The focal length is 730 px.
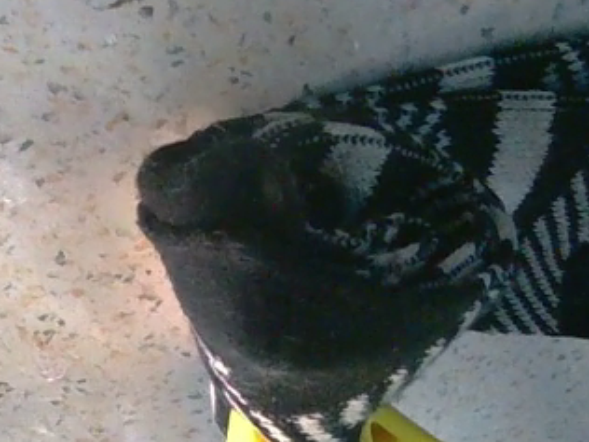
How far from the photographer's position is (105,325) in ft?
0.534

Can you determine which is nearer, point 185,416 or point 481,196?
point 481,196

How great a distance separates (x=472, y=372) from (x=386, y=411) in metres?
0.110

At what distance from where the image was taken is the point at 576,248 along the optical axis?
0.169 metres

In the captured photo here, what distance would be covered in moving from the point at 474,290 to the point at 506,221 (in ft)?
0.057

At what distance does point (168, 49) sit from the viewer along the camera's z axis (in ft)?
0.393

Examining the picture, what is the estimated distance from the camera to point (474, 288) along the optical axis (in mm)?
107

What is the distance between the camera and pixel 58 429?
0.184 metres

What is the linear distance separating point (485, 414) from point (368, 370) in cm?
19.0

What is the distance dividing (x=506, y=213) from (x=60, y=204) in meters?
0.079

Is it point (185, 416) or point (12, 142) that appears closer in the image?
point (12, 142)

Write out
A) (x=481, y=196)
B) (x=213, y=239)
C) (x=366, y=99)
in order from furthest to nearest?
(x=366, y=99) → (x=481, y=196) → (x=213, y=239)

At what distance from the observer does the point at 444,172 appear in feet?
0.385

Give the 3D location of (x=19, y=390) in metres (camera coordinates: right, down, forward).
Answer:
(-0.066, 0.041, 0.167)

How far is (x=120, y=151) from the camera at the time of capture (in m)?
0.130

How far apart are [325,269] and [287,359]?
15 millimetres

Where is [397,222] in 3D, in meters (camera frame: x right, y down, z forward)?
(0.015, 0.000, 0.109)

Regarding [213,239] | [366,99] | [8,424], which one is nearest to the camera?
[213,239]

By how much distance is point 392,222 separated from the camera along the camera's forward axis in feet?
0.356

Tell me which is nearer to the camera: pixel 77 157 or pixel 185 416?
pixel 77 157

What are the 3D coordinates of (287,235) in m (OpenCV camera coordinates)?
(-0.001, 0.002, 0.098)

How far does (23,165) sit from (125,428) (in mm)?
98

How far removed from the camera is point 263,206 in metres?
0.098
